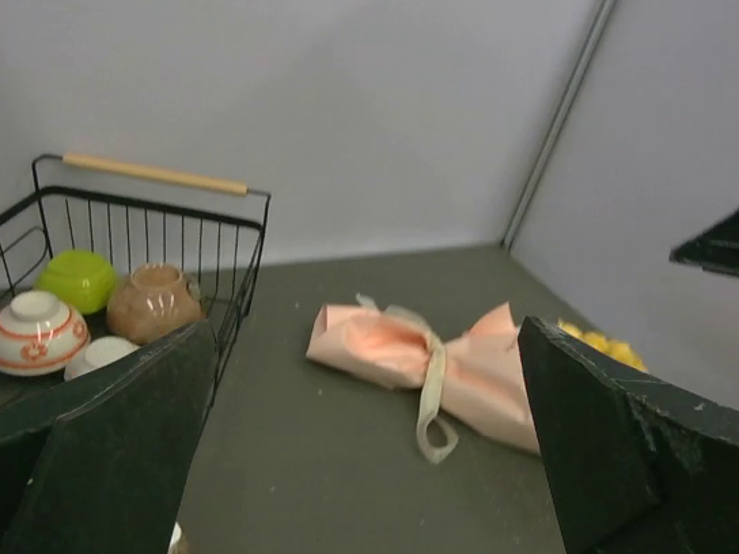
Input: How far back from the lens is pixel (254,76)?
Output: 774 mm
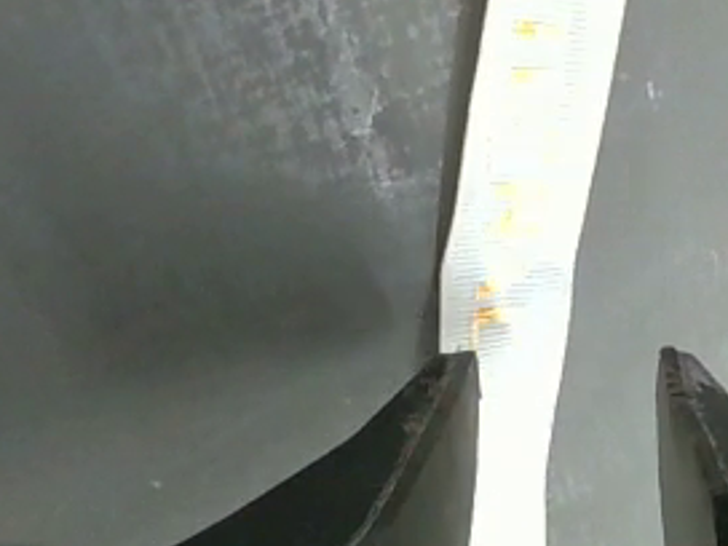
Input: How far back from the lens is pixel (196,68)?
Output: 131 mm
